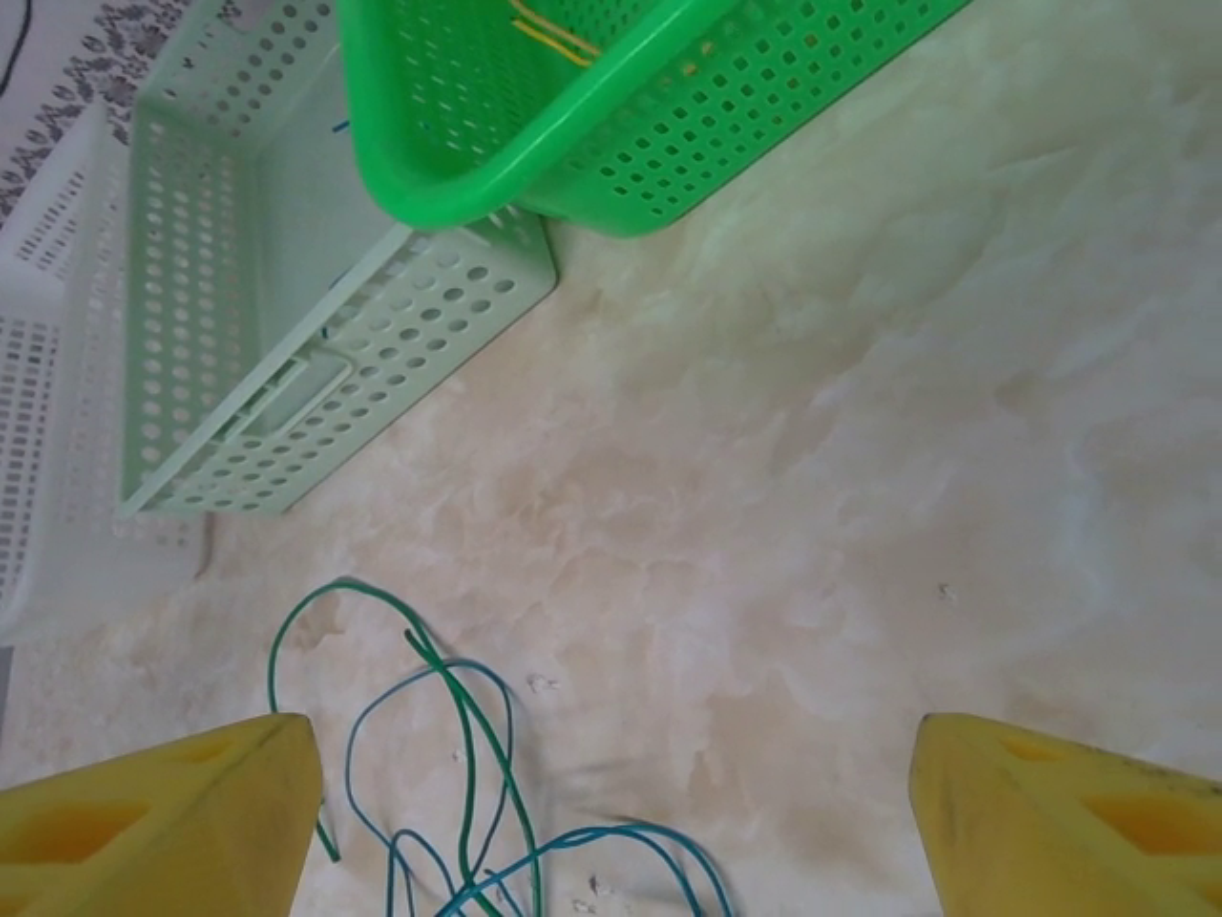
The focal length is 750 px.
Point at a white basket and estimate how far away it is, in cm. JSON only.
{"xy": [79, 568], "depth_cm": 39.8}
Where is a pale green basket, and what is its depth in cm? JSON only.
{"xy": [281, 239], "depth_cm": 50.5}
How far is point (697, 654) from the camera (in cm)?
24.6
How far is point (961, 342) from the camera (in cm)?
21.4
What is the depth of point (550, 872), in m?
0.264
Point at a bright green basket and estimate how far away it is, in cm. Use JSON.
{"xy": [478, 119], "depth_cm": 28.9}
